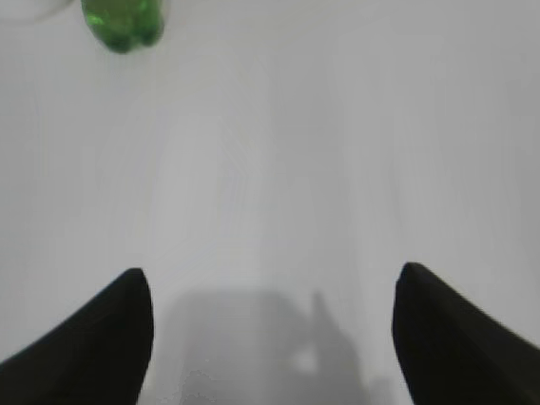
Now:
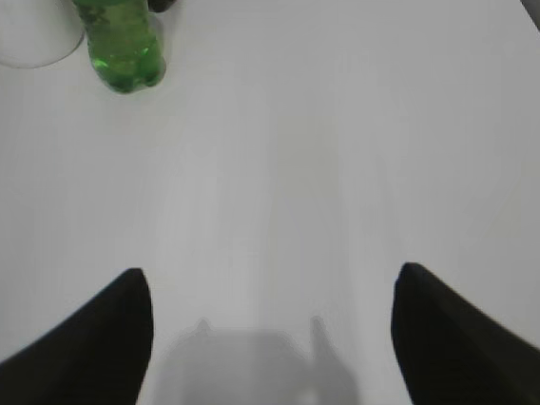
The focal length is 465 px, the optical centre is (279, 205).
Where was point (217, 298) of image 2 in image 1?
[218, 267]
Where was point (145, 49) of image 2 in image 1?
[143, 5]
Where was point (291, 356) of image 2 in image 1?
[292, 325]
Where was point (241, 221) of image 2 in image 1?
[243, 190]
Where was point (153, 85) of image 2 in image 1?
[150, 44]
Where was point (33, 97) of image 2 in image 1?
[26, 55]
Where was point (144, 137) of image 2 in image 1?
[141, 100]
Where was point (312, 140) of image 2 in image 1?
[316, 105]
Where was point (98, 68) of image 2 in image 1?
[92, 25]
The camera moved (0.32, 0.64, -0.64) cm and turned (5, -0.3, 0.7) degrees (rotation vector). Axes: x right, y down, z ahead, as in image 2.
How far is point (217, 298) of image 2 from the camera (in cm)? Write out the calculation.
Same point in image 1: (218, 267)
Lens distortion: small
Without the rotation = (218, 267) rotated by (-5, 0.3, -0.7) degrees = (221, 310)
Disparity in y = 310 - 298 = 12 px
Pixels from centre = 310 - 205 = 105 px
Depth = (focal length × move down - pixels from centre × move ahead) / disparity = (465 × 0.64 - 105 × (-0.64)) / 12 = (297.6 - (-67.2)) / 12 = 364.8 / 12 = 30.4 cm
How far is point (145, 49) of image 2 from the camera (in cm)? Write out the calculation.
Same point in image 1: (143, 5)
Lens distortion: small
Without the rotation = (143, 5) rotated by (-5, 0.3, -0.7) degrees = (148, 53)
Disparity in y = 53 - 49 = 4 px, too small to triangulate
Depth by eye ≈ 38.8 cm
